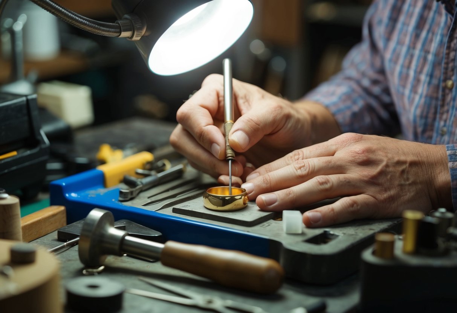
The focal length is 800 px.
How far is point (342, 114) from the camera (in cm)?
99.2
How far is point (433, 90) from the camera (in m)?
0.917
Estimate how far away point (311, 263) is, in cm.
61.9
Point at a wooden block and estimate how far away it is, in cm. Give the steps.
Position in the image: (43, 222)
Opposite edges: (22, 233), (66, 211)
Size in pixels = √((66 − 22)² + (233 − 211)²) = 49 px
Real size ≈ 4.4 cm
Depth = focal length × real size ÷ size in pixels = 800 × 4.4 ÷ 49 = 71.8 cm
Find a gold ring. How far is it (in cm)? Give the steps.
Position in the image: (225, 198)
Opposite edges: (203, 198), (248, 199)
Size in pixels = √((248 − 203)² + (199 − 198)²) = 45 px
Real size ≈ 4.0 cm
Depth = focal length × real size ÷ size in pixels = 800 × 4.0 ÷ 45 = 71.1 cm
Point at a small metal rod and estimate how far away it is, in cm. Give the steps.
Position in the image: (227, 114)
Opposite edges: (226, 58), (230, 194)
Size in pixels = √((230 − 226)² + (194 − 58)²) = 136 px
Real size ≈ 13.3 cm
Depth = focal length × real size ÷ size in pixels = 800 × 13.3 ÷ 136 = 78.2 cm
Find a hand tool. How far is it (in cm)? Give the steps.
Position in the image: (178, 256)
Opposite edges: (81, 233), (281, 280)
Size in pixels = √((281 − 81)² + (280 − 233)²) = 205 px
Real size ≈ 15.7 cm
Depth = focal length × real size ÷ size in pixels = 800 × 15.7 ÷ 205 = 61.3 cm
